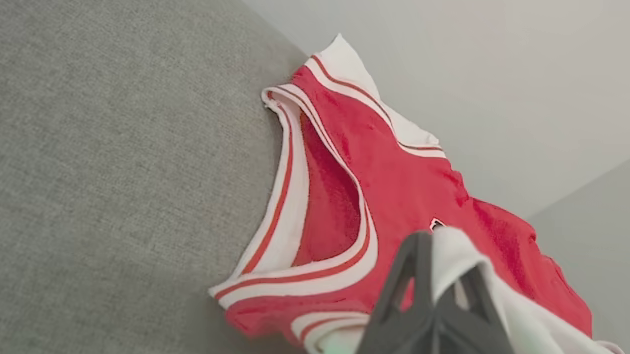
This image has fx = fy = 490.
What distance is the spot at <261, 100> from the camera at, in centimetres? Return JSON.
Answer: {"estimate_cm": 31.8}
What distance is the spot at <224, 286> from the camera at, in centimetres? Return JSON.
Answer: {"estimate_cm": 21.9}
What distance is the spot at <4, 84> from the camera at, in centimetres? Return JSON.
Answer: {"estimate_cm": 21.6}
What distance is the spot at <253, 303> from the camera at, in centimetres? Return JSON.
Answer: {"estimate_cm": 21.2}
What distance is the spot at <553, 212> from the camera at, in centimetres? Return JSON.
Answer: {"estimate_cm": 80.1}
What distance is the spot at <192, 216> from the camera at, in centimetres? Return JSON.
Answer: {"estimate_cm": 23.6}
